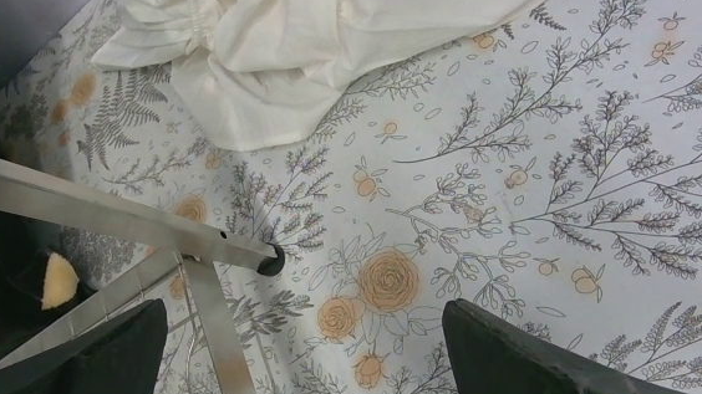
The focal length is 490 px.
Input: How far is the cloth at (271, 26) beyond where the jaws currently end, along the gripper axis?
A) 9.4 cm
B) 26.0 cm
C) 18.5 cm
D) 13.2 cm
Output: B
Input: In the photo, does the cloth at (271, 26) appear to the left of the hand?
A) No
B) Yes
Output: B
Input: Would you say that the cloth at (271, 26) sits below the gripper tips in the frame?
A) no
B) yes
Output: A
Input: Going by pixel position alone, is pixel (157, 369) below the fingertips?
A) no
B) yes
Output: B
